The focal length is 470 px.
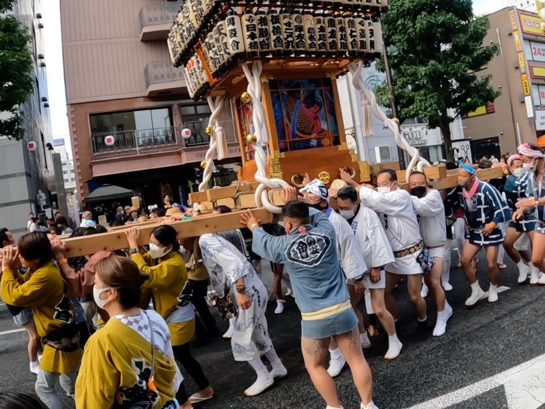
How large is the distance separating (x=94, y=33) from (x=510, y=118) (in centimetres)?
2583

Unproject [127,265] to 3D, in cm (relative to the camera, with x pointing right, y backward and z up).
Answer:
(-79, -259, -33)

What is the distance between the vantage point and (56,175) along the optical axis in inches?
877

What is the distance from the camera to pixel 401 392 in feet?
13.9

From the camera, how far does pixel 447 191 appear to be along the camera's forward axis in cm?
692

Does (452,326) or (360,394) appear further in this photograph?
(452,326)

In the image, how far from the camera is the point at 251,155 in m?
6.76

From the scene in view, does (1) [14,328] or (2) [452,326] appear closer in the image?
(2) [452,326]

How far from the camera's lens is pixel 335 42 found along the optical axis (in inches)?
214

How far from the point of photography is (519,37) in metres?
30.1

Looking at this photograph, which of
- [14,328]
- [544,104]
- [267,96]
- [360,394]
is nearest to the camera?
[360,394]

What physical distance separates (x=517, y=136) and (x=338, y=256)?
101 ft

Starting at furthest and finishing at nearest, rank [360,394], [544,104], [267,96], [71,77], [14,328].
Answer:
1. [544,104]
2. [71,77]
3. [14,328]
4. [267,96]
5. [360,394]

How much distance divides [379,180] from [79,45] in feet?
68.6

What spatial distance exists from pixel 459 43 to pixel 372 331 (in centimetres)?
1526

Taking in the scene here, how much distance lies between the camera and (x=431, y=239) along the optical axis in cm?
579

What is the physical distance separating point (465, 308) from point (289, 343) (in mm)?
2410

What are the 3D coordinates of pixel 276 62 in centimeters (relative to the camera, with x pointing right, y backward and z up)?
(5, -553, 166)

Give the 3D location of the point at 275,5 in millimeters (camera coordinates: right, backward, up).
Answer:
(37, -5324, 2238)

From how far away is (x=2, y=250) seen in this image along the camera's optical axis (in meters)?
3.81

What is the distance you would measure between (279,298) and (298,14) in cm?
446

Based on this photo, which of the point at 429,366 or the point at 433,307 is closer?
the point at 429,366

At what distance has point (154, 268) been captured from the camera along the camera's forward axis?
424 cm
